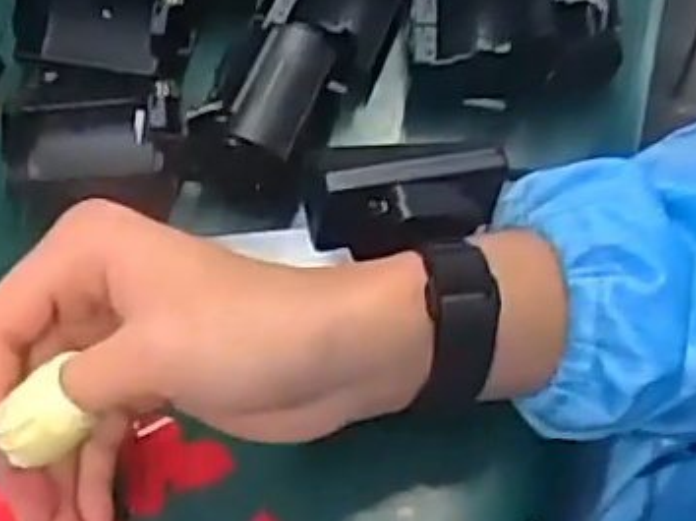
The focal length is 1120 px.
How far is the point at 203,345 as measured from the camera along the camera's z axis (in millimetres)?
319

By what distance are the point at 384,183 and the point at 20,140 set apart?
179 millimetres

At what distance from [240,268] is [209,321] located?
1.17 inches

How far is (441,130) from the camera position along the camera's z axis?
0.494m

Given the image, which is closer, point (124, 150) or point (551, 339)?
point (551, 339)

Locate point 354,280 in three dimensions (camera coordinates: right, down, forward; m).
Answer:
(0.002, 0.006, 0.359)

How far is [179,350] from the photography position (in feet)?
1.035

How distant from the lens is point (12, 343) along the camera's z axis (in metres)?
0.344

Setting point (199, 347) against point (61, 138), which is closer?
point (199, 347)

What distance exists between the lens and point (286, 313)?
1.106 ft

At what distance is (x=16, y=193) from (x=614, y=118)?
0.868ft

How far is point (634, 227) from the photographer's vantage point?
38.1 centimetres

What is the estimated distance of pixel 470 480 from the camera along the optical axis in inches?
16.10

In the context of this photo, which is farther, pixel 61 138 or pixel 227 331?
pixel 61 138

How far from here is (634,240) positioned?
14.83 inches

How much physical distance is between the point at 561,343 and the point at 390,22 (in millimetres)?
178

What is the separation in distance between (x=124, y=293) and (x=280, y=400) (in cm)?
5.7

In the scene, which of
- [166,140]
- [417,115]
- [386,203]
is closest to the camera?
[386,203]

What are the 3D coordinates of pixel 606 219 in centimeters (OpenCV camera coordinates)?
(8.8, -1.4, 38.4)

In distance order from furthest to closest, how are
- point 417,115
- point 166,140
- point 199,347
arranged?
point 417,115 > point 166,140 > point 199,347

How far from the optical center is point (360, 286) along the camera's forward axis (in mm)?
356

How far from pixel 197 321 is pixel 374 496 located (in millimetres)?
122

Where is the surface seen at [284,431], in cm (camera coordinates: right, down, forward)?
(-2.1, 5.5, 36.1)
